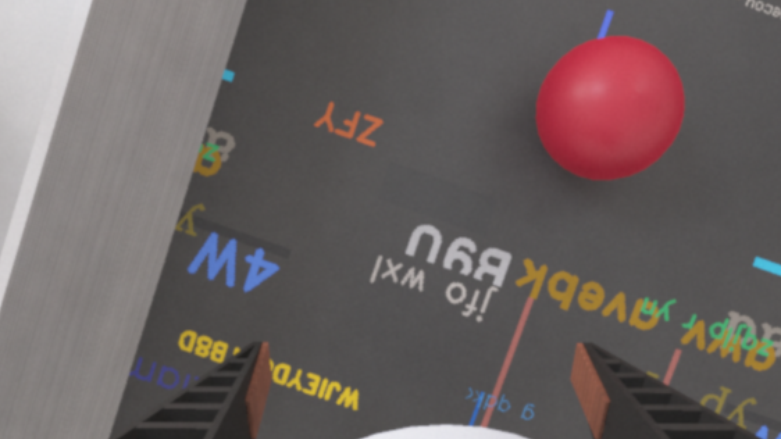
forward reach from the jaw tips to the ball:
1.2 inches.
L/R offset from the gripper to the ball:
Right: 2.0 inches.
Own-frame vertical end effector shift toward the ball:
Up.
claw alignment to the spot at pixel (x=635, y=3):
Right: 2.9 inches, then up: 3.3 inches.
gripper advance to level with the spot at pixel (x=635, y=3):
3.4 inches.
